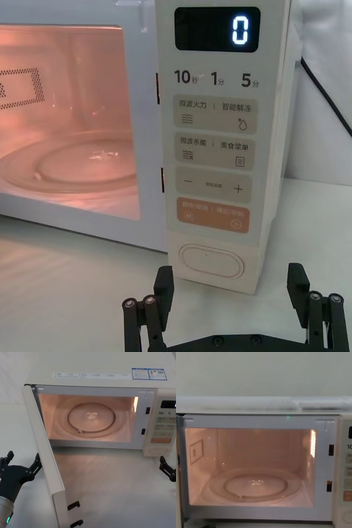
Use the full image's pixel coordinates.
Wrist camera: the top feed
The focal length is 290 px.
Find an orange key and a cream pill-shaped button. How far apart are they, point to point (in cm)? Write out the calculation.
Orange key: at (213, 214), depth: about 22.5 cm
Cream pill-shaped button: at (211, 263), depth: about 24.7 cm
Difference in the image plane: about 4.4 cm
Depth difference = 24.7 - 22.5 = 2.2 cm
Straight-line distance = sqrt(difference in the image plane^2 + depth difference^2) = sqrt(4.4^2 + 2.2^2) = 4.9 cm
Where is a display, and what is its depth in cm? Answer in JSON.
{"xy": [217, 30], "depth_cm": 17.2}
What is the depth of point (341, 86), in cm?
42.5
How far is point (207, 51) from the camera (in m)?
0.178
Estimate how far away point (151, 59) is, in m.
0.191
